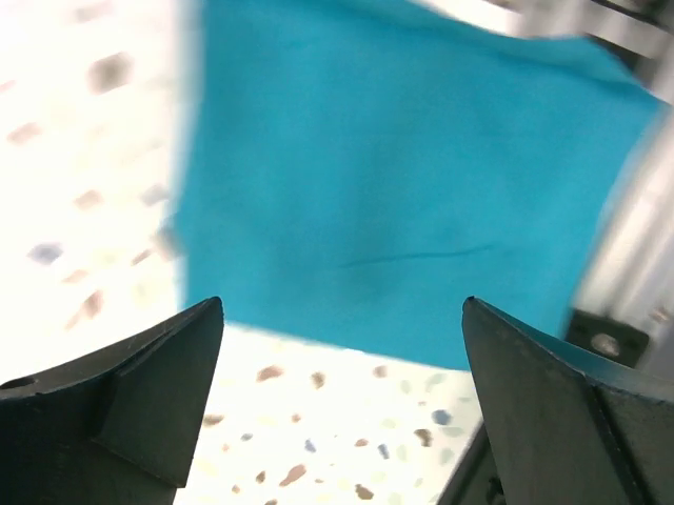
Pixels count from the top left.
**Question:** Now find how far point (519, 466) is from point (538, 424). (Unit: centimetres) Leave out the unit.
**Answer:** 1.7

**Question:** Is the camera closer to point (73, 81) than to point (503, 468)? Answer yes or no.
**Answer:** no

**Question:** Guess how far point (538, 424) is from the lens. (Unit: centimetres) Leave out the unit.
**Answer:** 9.1

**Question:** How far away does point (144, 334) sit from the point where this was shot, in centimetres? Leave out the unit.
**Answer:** 10.6

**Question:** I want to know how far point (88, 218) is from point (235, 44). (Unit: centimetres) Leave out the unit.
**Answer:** 14.3

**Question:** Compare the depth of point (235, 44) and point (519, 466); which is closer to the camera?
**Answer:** point (519, 466)

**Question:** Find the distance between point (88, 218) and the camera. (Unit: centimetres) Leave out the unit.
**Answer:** 25.7

